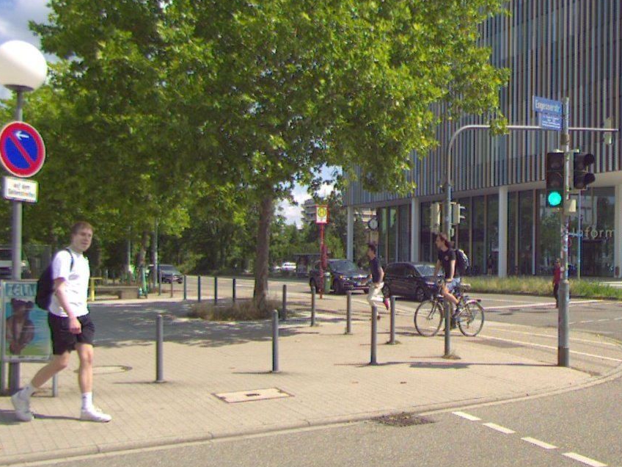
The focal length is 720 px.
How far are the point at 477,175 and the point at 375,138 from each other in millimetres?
53571

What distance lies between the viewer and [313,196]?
2448 cm

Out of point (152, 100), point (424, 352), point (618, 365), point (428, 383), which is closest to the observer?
point (428, 383)

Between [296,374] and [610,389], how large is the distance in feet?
13.1

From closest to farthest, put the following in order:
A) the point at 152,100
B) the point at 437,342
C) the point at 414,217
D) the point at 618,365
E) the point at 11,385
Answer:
the point at 11,385, the point at 618,365, the point at 437,342, the point at 152,100, the point at 414,217

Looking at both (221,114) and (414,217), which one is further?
(414,217)

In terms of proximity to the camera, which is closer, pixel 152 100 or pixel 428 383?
pixel 428 383

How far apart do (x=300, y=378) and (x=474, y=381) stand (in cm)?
225

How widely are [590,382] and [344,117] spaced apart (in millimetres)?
7237

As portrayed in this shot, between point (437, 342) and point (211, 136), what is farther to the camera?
point (211, 136)

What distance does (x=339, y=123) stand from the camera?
14.2 metres

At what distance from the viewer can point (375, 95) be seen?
13902mm

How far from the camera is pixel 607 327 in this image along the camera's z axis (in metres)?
16.0

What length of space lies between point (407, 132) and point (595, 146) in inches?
1727

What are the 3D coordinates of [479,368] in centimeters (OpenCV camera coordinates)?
(234, 181, 975)

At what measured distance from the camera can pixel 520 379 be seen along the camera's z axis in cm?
912

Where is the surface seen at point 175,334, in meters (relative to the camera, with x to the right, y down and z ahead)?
(-2.48, 1.82, 13.98)

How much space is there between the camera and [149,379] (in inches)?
357

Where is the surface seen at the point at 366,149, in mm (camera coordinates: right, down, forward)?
(1138, -1608, 14427)

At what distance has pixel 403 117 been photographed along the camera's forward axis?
1372 centimetres

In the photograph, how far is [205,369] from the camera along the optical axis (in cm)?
974

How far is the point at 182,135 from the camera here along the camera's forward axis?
1516cm

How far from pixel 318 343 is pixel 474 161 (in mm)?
57105
